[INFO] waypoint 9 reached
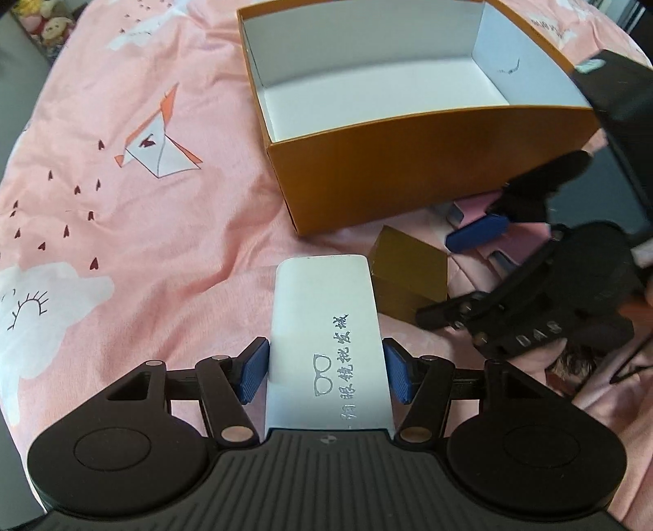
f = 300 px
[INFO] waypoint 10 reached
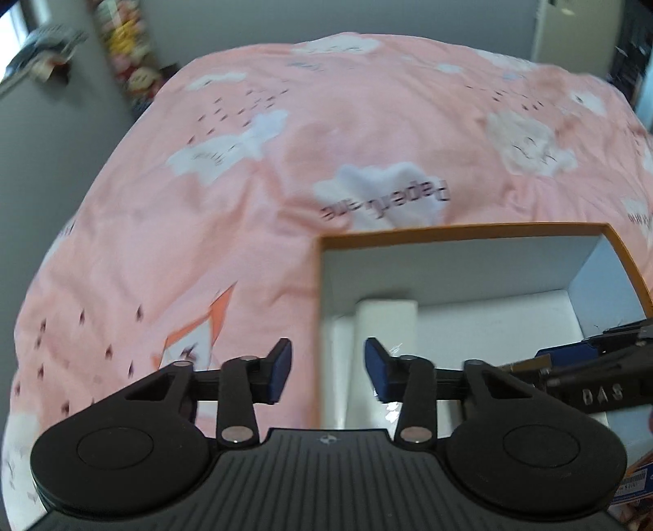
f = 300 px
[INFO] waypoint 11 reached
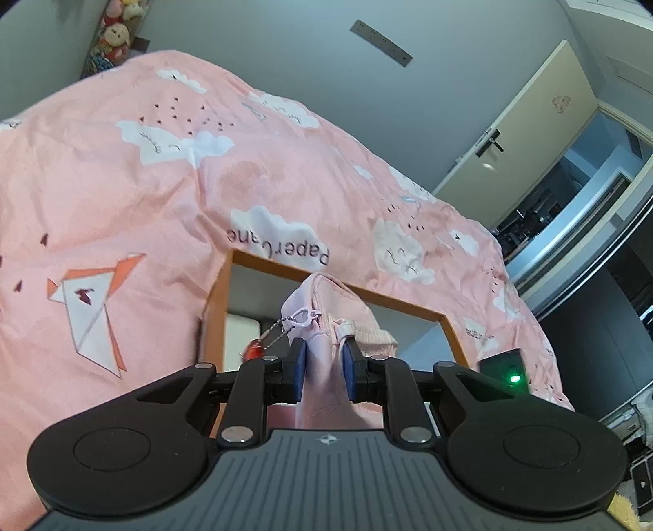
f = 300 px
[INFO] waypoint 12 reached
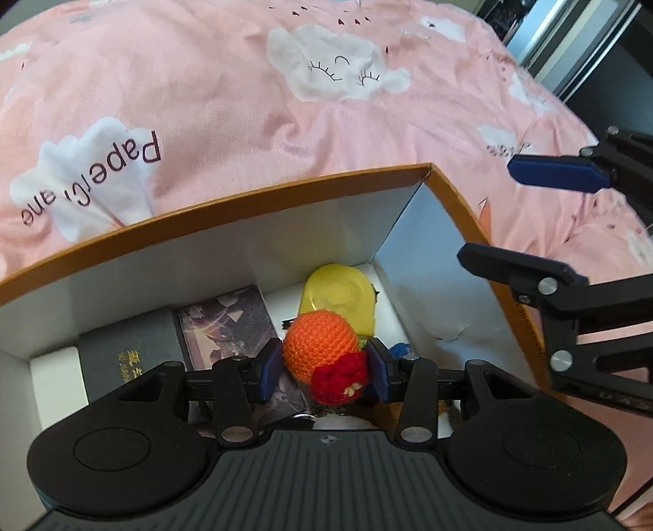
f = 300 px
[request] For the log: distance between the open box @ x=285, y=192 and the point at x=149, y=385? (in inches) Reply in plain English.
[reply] About 3.5 inches.
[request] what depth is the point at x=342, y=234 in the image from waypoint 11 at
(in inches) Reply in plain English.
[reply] About 18.5 inches from the camera.
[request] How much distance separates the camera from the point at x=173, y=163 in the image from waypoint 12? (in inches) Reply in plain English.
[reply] 7.5 inches.
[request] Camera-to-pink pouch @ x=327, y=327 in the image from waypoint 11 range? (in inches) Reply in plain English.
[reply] That's 5.8 inches.
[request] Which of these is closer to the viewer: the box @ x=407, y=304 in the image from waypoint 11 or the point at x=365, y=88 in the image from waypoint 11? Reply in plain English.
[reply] The box @ x=407, y=304 in the image from waypoint 11 is closest.
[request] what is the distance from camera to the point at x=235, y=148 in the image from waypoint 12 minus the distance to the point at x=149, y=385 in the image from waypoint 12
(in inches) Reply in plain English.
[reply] The point at x=235, y=148 in the image from waypoint 12 is 5.7 inches farther back.
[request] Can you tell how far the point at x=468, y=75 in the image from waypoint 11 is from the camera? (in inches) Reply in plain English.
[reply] Estimated at 60.3 inches.
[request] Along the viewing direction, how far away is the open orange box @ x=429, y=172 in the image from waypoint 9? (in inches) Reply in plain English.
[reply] Close to 7.2 inches.
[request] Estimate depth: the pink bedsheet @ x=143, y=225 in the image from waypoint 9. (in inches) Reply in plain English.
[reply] Approximately 9.3 inches.
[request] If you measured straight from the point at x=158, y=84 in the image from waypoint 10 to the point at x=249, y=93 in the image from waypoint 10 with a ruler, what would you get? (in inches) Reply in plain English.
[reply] Estimated: 52.3 inches.
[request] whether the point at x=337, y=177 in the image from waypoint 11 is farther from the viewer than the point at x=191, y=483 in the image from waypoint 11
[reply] yes
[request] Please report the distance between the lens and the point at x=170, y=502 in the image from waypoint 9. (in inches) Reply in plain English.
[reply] Depth: 1.5 inches.
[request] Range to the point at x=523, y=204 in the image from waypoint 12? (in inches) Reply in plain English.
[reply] Estimated at 11.1 inches.
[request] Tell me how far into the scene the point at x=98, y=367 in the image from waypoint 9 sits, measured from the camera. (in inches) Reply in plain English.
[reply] The depth is 5.5 inches.
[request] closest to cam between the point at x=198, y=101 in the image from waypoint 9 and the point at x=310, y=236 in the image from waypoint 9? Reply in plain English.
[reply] The point at x=310, y=236 in the image from waypoint 9 is closest.
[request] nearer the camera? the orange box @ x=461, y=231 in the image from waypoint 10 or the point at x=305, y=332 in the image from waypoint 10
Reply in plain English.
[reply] The closer one is the orange box @ x=461, y=231 in the image from waypoint 10.
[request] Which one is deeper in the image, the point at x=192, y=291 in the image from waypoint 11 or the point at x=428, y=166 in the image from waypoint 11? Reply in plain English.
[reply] The point at x=428, y=166 in the image from waypoint 11, it's more distant.
